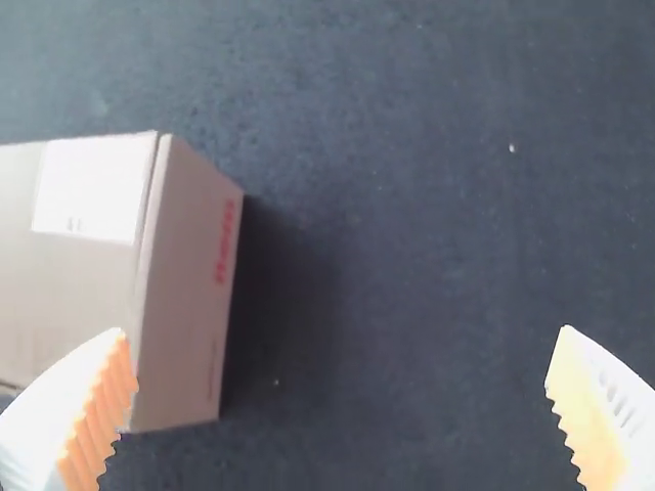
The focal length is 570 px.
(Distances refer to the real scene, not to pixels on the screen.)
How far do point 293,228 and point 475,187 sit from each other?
10.1 cm

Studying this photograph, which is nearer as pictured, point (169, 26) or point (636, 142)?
point (636, 142)

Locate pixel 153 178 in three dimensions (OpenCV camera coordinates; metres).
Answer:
(-0.079, -0.034, 0.231)

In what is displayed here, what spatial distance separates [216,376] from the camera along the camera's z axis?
29.5 cm

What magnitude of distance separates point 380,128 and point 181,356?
0.533 ft

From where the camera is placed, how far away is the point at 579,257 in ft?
0.88

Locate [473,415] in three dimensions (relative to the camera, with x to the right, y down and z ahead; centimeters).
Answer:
(6.9, 7.9, 26.6)

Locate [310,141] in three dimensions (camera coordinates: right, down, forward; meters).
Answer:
(-0.014, -0.066, 0.315)

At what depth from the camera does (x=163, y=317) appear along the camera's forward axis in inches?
9.34

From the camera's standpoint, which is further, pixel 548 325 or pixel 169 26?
pixel 169 26

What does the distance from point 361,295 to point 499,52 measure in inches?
6.42

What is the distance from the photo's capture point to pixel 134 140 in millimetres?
235

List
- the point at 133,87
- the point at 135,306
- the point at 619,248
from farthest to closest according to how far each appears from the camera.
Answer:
the point at 133,87, the point at 619,248, the point at 135,306

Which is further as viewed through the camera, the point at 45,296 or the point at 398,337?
the point at 398,337

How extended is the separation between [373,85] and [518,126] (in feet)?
0.28

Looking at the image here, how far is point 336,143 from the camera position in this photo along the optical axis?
312 mm

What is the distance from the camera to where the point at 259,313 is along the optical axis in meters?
0.30

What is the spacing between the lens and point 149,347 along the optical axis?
22.6 cm

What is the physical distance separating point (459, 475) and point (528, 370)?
0.06 metres

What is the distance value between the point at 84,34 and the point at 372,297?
1.039 ft

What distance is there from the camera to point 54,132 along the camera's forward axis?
1.209ft

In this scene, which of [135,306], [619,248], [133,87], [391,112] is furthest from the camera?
[133,87]

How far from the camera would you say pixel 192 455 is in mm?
296
